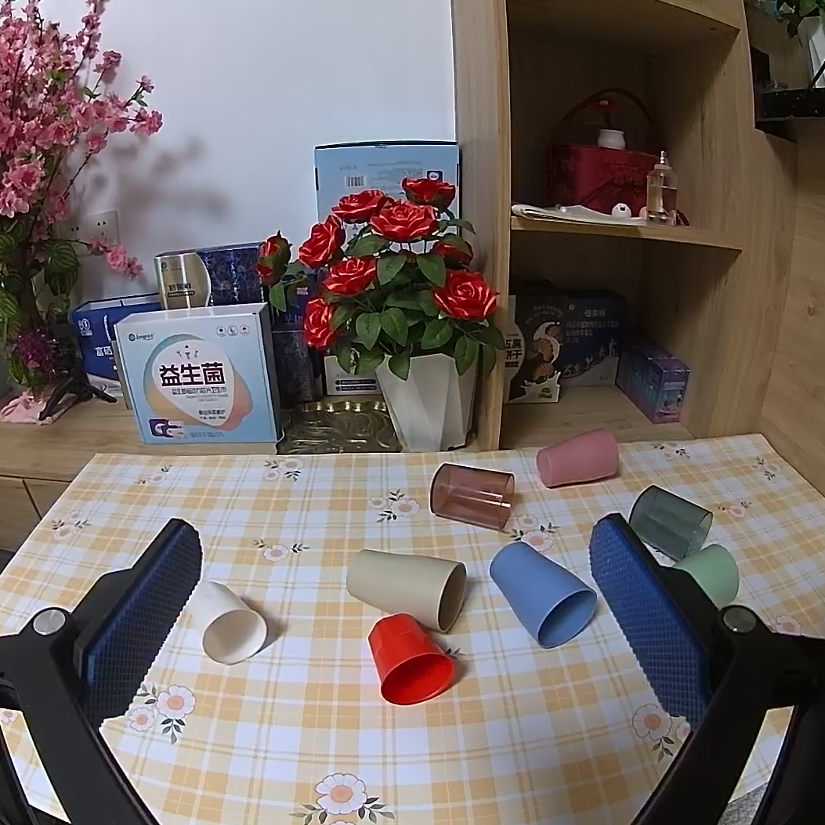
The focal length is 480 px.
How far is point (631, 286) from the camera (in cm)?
99.0
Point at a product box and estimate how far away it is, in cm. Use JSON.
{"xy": [201, 378], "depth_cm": 78.1}
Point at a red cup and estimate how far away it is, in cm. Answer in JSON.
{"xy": [415, 671], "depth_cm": 36.9}
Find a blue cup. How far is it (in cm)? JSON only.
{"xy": [554, 605], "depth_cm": 37.4}
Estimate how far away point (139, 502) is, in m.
0.618
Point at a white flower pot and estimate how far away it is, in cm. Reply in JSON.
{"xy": [432, 407], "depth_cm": 72.7}
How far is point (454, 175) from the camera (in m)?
0.843
